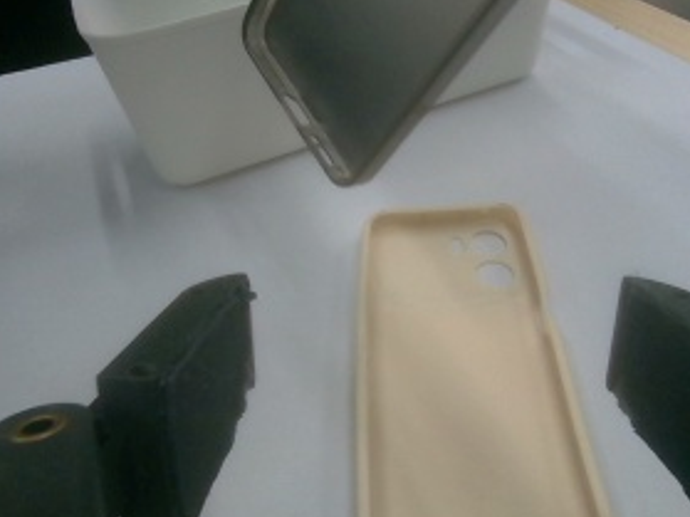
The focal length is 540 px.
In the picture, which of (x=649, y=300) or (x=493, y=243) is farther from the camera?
(x=493, y=243)

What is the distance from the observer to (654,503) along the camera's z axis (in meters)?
0.173

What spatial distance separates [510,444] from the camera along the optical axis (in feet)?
0.633

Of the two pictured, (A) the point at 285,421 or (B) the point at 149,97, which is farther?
(B) the point at 149,97

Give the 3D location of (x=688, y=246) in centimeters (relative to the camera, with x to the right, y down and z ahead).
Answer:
(16.8, -0.6, 25.0)

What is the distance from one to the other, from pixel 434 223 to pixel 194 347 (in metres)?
0.214

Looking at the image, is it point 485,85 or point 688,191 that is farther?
point 485,85

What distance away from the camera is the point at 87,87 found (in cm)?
42.8

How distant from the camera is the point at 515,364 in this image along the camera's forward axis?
21.5 cm

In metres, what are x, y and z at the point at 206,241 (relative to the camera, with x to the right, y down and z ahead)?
(-0.073, -0.009, 0.291)

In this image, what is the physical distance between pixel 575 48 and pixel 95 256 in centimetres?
35.9

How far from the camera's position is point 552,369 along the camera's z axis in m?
0.212

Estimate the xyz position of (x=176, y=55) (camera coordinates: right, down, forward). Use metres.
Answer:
(-0.081, -0.098, 0.269)

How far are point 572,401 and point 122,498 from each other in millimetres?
174

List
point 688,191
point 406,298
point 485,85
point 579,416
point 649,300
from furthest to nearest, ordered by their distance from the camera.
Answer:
point 485,85 → point 688,191 → point 406,298 → point 579,416 → point 649,300

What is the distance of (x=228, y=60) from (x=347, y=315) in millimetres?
144

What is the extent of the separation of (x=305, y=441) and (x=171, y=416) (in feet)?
0.479

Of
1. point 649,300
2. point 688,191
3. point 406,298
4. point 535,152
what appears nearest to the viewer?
point 649,300

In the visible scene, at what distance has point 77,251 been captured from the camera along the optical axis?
297 mm

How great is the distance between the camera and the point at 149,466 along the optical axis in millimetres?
69

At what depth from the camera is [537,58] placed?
39.0 centimetres

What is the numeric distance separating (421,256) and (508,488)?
117 mm

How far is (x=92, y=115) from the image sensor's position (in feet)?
1.302
